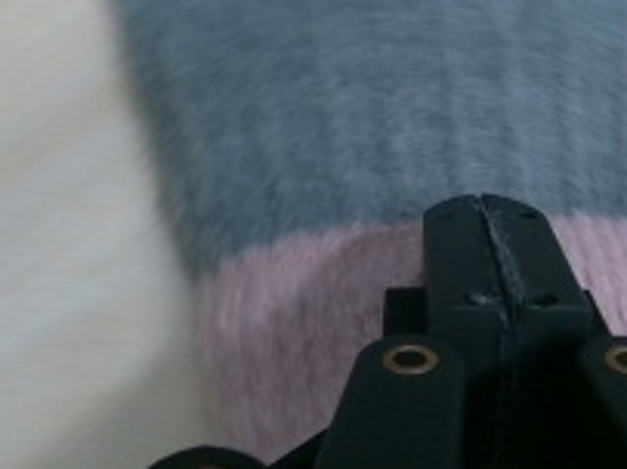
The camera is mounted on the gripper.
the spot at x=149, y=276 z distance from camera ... 123 mm.
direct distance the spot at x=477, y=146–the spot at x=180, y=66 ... 58 mm.
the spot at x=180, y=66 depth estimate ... 132 mm.
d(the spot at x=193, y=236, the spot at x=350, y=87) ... 38 mm.
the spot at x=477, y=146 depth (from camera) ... 118 mm.
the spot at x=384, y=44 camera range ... 124 mm.
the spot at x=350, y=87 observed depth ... 119 mm.
